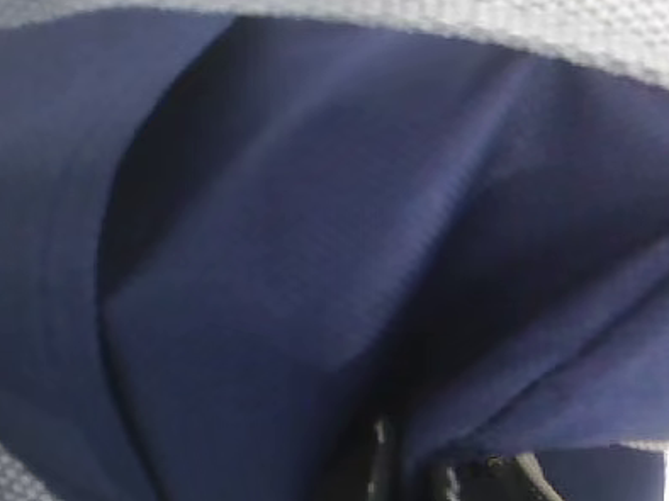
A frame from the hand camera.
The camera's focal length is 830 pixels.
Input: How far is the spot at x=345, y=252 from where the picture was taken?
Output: 3.9 in
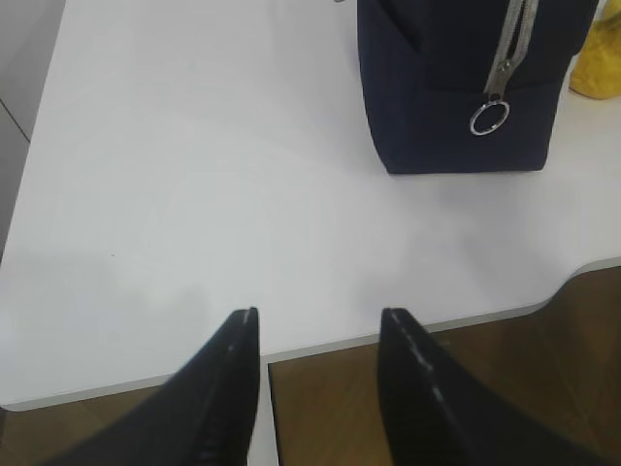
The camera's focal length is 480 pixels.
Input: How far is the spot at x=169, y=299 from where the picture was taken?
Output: 13.8 in
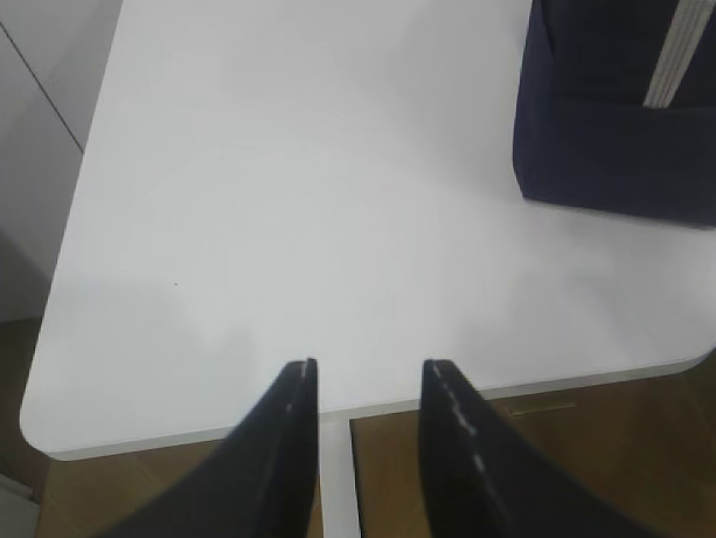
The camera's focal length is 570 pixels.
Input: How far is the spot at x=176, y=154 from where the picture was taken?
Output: 18.9 in
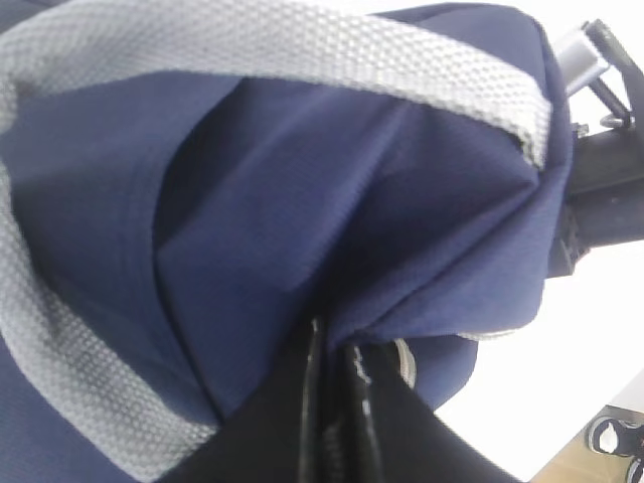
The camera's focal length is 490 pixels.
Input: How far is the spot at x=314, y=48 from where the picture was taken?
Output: 3.9 in
